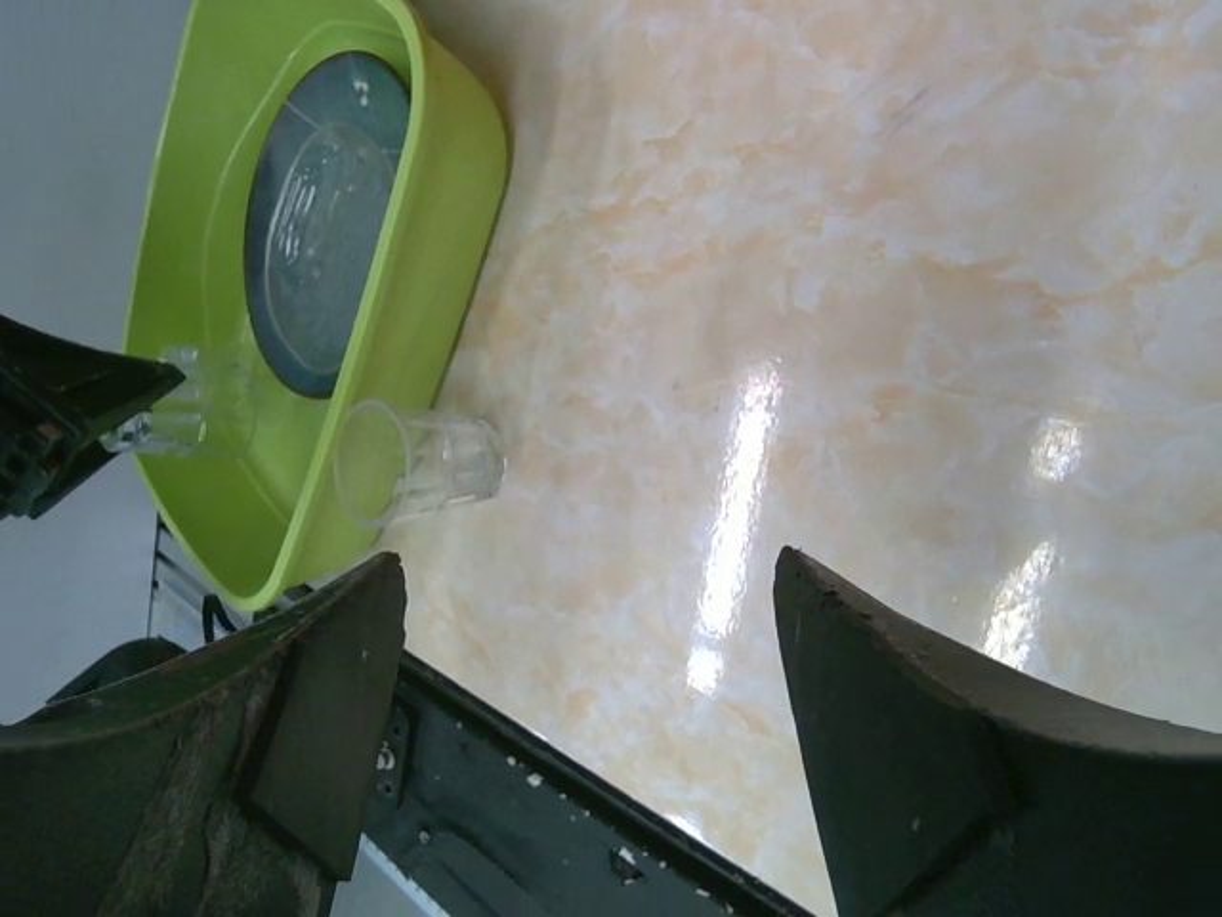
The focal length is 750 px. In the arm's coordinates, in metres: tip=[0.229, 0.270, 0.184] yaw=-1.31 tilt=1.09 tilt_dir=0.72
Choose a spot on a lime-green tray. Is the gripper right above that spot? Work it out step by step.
Lime-green tray: pixel (260, 520)
Spot straight below the gripper: (886, 536)
Offset right in the picture ~ -0.426 m
Offset up in the picture ~ -0.004 m
Picture right, in the arm's axes = (cos(yaw), sin(yaw)) = (cos(-1.31), sin(-1.31)) = (0.258, -0.966)
Picture up, in the arm's axes = (-sin(yaw), cos(yaw)) = (0.966, 0.258)
Move = offset right * picture right + offset up * picture up = -0.426 * (0.258, -0.966) + (-0.004) * (0.966, 0.258) = (-0.114, 0.410) m
Target = tip + move = (0.229, 0.270) + (-0.114, 0.410) = (0.115, 0.680) m
Distance to move = sqrt((-0.114)**2 + 0.410**2) = 0.426 m
Lined up (within 0.02 m)? 0.426 >= 0.02, so no
